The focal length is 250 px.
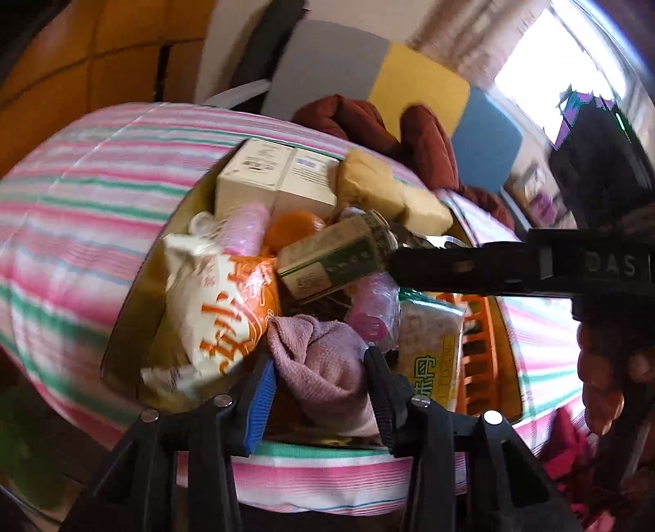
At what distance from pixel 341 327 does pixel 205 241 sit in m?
0.093

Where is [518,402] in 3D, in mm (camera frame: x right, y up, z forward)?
(155, -92, 139)

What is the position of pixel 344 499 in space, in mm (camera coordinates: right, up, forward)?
(14, -135, 117)

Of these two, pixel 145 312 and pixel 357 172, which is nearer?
pixel 145 312

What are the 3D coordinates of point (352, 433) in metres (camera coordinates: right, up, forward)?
(0.014, -0.069, 0.105)

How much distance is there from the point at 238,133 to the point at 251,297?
355 millimetres

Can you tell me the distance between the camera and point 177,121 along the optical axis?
0.321 metres

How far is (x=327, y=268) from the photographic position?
145 mm

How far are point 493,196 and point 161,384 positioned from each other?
0.761 metres

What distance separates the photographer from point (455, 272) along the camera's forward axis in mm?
87

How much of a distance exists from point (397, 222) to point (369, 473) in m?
0.202

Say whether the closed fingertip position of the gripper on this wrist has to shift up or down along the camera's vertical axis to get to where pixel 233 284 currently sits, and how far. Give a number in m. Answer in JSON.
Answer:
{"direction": "up", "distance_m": 0.036}

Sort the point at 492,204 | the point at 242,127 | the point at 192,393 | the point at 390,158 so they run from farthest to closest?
the point at 492,204 > the point at 390,158 > the point at 242,127 > the point at 192,393

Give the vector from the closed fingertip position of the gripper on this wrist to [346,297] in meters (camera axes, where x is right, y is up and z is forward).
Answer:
(0.016, 0.028, 0.028)

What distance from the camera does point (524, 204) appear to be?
0.942 metres

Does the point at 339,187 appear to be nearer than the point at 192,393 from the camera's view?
No

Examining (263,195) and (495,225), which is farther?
(495,225)

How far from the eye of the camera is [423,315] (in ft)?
0.481

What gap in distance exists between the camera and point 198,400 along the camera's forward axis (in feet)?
0.299

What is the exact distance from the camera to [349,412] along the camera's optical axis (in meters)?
0.098

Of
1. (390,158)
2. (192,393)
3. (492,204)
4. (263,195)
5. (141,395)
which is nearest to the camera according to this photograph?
(192,393)

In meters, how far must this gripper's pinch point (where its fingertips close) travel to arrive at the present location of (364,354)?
0.027

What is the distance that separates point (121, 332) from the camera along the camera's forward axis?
9.1 cm

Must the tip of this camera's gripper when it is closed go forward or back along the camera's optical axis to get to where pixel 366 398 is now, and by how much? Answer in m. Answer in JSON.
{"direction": "back", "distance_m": 0.030}

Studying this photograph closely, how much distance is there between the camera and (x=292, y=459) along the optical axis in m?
0.124

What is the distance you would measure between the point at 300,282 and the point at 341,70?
95.2 centimetres

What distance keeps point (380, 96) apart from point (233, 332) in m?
0.995
